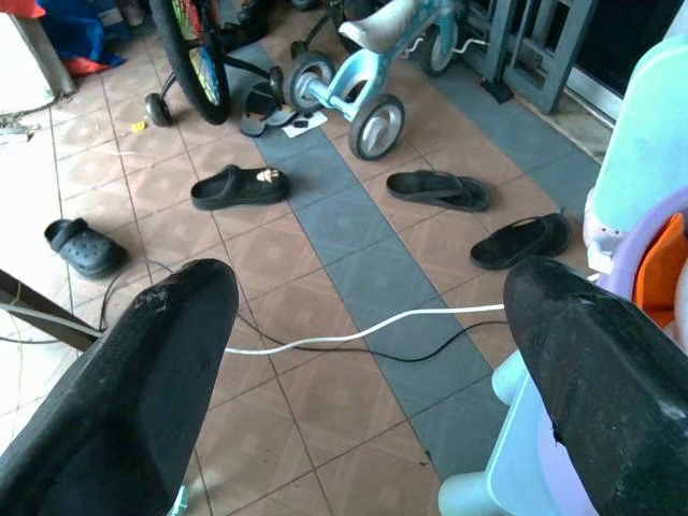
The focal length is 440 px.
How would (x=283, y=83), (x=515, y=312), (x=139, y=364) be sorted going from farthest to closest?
(x=283, y=83)
(x=515, y=312)
(x=139, y=364)

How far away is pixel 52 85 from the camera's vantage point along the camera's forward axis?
141.3 centimetres

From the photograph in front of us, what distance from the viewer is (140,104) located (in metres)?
1.366

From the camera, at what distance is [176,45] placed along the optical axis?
39.04 inches

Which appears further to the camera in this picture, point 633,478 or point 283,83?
point 283,83

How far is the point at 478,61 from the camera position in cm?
121.6

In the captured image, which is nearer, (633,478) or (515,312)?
(633,478)

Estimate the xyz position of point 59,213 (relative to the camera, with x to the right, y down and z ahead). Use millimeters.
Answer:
(-763, -115, 1168)

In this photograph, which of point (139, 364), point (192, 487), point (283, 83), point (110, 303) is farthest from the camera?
point (283, 83)

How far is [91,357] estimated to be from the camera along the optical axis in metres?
0.063

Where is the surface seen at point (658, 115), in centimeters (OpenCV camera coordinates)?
(25.8, -11.5, 35.5)

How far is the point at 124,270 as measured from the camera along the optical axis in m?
1.050

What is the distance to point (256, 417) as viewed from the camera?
2.760 feet

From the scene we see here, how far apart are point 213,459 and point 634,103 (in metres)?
0.832

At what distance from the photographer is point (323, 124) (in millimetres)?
1224

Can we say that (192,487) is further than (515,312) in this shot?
Yes

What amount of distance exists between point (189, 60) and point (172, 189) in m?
0.329

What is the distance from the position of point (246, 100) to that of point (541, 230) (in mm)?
862

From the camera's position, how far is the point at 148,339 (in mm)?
65

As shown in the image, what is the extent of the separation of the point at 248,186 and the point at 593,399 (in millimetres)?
1049

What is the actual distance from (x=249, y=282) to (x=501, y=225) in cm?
58.7

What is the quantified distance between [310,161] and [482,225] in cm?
47.3

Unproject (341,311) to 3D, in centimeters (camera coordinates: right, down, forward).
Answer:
(-0.6, 11.8, 93.6)
